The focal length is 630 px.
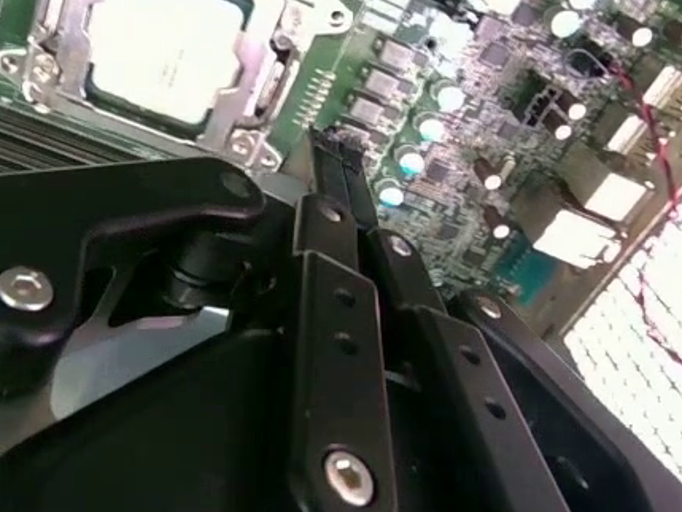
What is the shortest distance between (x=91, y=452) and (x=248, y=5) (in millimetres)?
157

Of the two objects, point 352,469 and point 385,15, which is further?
point 385,15

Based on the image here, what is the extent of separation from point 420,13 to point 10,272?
0.17 meters

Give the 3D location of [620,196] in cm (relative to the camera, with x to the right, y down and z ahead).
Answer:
(9.0, -2.0, 21.2)

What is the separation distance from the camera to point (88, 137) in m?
0.21

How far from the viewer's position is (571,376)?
11.3 centimetres

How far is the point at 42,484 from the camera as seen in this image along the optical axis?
0.185ft

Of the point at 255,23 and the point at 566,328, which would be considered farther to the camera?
the point at 566,328

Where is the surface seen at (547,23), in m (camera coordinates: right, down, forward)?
(0.066, -0.075, 0.203)

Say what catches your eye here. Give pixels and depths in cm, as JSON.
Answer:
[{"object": "cpu cover", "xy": [62, 0], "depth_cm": 18.0}]

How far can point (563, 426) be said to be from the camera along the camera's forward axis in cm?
10.4

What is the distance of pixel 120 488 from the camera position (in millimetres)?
60

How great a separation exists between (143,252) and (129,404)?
0.03 m

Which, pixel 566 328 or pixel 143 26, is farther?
pixel 566 328

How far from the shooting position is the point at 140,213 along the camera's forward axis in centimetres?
9.1

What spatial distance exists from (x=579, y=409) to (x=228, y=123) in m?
0.14

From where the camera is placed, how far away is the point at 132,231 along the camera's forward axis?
0.293 feet

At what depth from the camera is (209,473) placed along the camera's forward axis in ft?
0.22
